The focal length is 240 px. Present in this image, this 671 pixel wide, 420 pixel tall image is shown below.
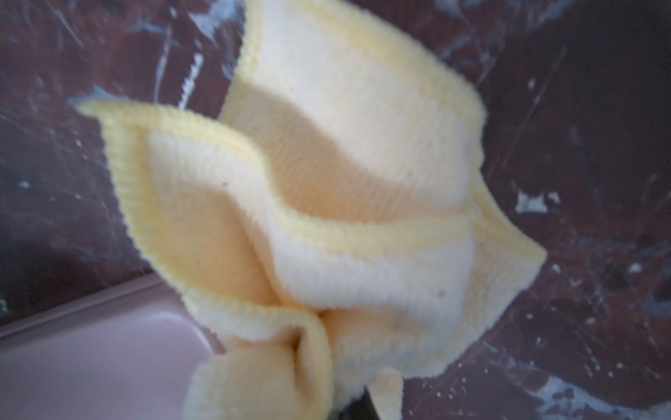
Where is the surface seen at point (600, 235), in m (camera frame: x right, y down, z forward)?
(0.103, 0.009, 0.089)

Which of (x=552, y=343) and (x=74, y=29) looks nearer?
(x=74, y=29)

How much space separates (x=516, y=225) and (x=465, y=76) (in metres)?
0.054

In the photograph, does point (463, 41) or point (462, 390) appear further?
point (462, 390)

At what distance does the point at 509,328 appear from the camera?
0.335 feet

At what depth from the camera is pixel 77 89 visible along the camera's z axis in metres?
0.079

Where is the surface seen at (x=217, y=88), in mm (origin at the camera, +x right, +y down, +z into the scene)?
(-37, -38, 78)

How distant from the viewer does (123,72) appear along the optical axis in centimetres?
7.8

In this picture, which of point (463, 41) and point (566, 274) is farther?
point (566, 274)

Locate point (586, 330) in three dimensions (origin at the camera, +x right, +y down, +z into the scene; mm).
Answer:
(111, 48, 101)

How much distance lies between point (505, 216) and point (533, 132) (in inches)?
1.10

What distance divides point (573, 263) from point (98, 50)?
184 mm

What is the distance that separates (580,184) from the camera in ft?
0.275

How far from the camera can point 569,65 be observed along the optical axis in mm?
73

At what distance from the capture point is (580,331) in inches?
4.00

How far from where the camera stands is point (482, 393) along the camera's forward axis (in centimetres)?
11.3

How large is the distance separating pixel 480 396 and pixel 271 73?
0.520 ft

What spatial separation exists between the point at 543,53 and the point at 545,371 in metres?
0.124

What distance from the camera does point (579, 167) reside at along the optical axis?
82 millimetres

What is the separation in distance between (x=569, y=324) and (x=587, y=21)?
0.347ft

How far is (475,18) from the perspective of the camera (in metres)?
0.071
